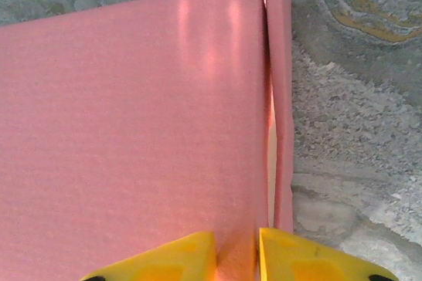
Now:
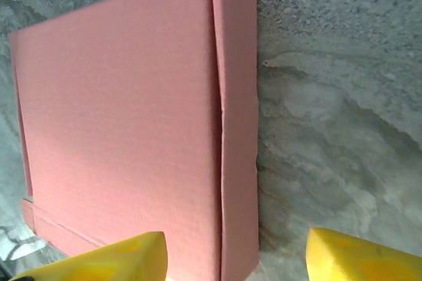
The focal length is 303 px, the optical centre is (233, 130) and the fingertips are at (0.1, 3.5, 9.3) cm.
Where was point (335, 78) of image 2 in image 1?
[346, 197]
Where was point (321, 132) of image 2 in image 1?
[337, 244]
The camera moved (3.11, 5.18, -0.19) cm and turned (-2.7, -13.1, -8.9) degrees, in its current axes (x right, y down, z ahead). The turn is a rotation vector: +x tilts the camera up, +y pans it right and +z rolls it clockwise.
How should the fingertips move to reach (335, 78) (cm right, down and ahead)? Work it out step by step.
Match in image 1: (346, 197)
Lens distortion: small
Corrected for the turn = (346, 197) rotated by (2.7, 13.1, 8.9) degrees = (419, 213)
Disparity in y = 213 − 78 = 135 px
Pixels from centre = 213 − 130 = 83 px
Depth = (focal length × move down − pixels from centre × move ahead) / disparity = (303 × 5.18 − 83 × (-0.19)) / 135 = (1569.54 − (-15.77)) / 135 = 1585.31 / 135 = 11.7 cm
Right of the camera = (x − centre x) × depth / focal length = (335 − 233) × 11.7 / 303 = 3.9 cm
Down from the camera = (y − centre y) × depth / focal length = (78 − 130) × 11.7 / 303 = -2.0 cm
Offset = (right, down, depth) − fingertips = (3.9, -2.0, 11.7) − (0.1, 3.5, 9.3) = (3.8, -5.5, 2.4) cm
Between the fingers? no
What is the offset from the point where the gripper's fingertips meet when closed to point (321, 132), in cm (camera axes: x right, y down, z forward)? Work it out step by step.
Match in image 1: (337, 244)
Lens distortion: small
Corrected for the turn = (337, 244) rotated by (2.7, 13.1, 8.9) degrees = (399, 261)
Disparity in y = 261 − 132 = 129 px
Pixels from centre = 261 − 130 = 131 px
Depth = (focal length × move down − pixels from centre × move ahead) / disparity = (303 × 5.18 − 131 × (-0.19)) / 129 = (1569.54 − (-24.89)) / 129 = 1594.43 / 129 = 12.4 cm
Right of the camera = (x − centre x) × depth / focal length = (321 − 233) × 12.4 / 303 = 3.6 cm
Down from the camera = (y − centre y) × depth / focal length = (132 − 130) × 12.4 / 303 = 0.1 cm
Offset = (right, down, depth) − fingertips = (3.6, 0.1, 12.4) − (0.1, 3.5, 9.3) = (3.5, -3.4, 3.1) cm
Between the fingers? no
